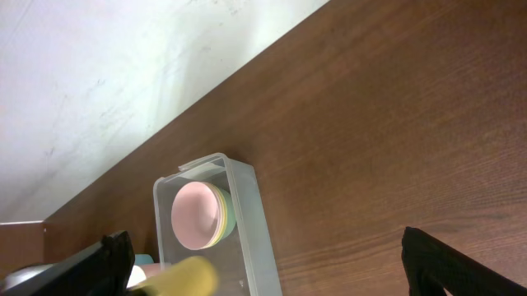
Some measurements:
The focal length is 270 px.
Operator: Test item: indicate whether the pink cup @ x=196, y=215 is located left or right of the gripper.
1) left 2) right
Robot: 1)
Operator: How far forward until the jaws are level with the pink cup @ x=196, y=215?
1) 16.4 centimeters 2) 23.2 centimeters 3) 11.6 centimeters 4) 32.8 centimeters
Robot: 4)
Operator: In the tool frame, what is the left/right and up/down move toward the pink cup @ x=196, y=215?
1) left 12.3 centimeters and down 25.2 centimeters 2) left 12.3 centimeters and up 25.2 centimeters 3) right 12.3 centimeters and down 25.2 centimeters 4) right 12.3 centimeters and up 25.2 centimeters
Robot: 1)
